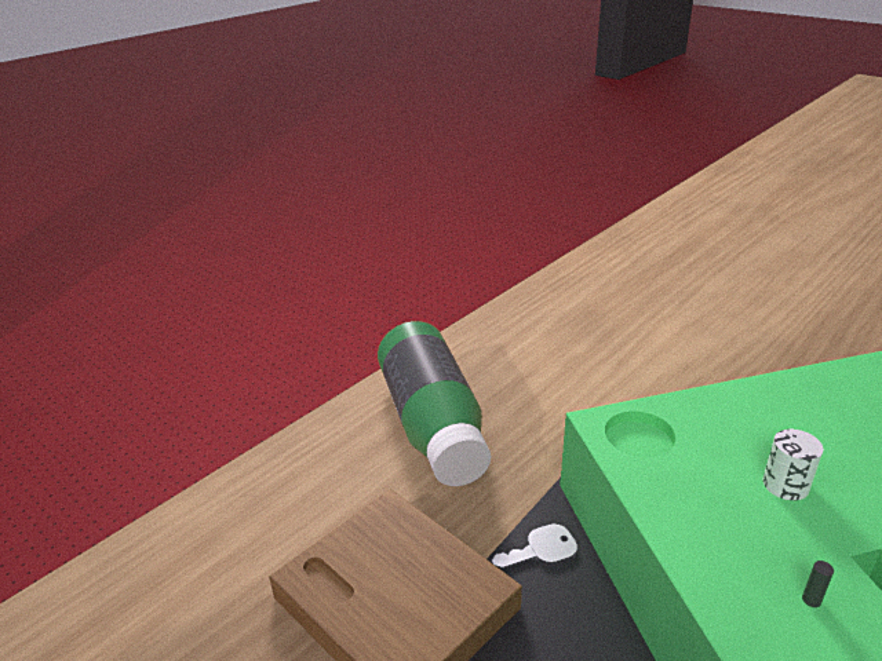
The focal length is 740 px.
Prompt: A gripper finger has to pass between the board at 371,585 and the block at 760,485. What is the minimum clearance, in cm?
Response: Around 4.4 centimeters

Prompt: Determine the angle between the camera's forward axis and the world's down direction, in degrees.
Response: Around 57 deg

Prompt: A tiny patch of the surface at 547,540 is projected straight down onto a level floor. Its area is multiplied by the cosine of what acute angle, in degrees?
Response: Around 0 deg

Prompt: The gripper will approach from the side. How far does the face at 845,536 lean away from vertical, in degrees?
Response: Around 90 deg

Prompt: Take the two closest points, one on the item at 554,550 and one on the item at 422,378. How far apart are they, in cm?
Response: Around 3.9 centimeters

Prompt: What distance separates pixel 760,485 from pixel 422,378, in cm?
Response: Around 17.2 centimeters

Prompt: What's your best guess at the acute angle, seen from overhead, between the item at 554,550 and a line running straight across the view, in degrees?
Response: Around 20 deg

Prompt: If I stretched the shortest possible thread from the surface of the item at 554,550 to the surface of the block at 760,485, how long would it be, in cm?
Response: Around 0.8 centimeters

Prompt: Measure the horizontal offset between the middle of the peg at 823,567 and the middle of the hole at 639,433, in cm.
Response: Around 10.0 centimeters

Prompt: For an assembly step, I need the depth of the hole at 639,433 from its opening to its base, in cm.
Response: Around 0.6 centimeters

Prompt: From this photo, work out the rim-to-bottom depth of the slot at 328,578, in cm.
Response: Around 0.4 centimeters

